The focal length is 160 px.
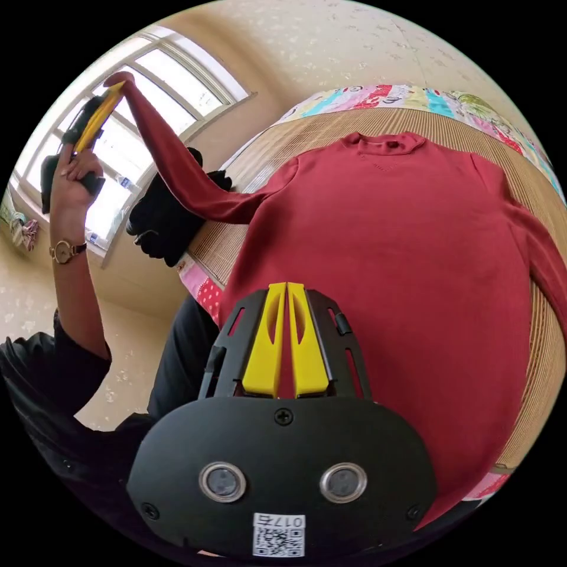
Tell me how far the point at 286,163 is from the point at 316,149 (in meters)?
0.09

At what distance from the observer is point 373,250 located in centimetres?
17.7

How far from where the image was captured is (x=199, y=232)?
1.698 ft

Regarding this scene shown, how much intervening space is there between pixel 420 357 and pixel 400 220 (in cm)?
16.4

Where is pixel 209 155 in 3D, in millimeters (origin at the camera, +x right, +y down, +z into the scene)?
(-591, -1080, 997)

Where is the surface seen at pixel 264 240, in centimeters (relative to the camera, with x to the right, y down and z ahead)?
(-3.0, -8.2, 26.6)

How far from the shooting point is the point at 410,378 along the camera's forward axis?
11.3cm

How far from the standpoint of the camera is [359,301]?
166mm

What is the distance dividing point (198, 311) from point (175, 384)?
18.4 cm

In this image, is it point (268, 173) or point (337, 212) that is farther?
point (268, 173)

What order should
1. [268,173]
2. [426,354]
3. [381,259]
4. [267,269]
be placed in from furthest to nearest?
1. [268,173]
2. [267,269]
3. [381,259]
4. [426,354]

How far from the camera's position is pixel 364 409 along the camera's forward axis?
0.04 meters

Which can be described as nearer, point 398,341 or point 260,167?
point 398,341

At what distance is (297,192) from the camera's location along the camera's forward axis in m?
0.28

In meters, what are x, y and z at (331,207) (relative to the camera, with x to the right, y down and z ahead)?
(0.073, -0.126, 0.229)

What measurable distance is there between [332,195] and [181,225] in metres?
0.48

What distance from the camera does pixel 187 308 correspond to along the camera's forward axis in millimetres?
379

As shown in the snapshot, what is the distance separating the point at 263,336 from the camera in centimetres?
8.0

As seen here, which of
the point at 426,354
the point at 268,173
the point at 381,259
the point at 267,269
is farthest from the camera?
the point at 268,173

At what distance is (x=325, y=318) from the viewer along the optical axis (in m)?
0.09

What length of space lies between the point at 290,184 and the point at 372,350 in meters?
0.33

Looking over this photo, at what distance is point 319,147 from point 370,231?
0.38 m
